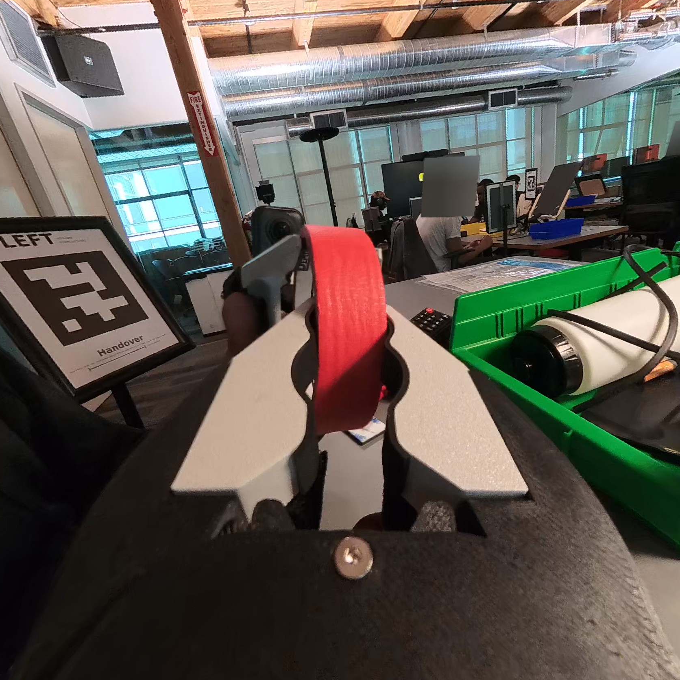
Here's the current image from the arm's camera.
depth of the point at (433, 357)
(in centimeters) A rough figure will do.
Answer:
10
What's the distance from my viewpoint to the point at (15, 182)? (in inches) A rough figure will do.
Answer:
97
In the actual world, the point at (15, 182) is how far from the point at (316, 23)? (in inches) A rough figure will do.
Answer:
139
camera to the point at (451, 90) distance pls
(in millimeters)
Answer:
4785
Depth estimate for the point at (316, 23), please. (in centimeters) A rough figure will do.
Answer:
373
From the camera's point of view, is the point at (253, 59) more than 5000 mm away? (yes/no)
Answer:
no
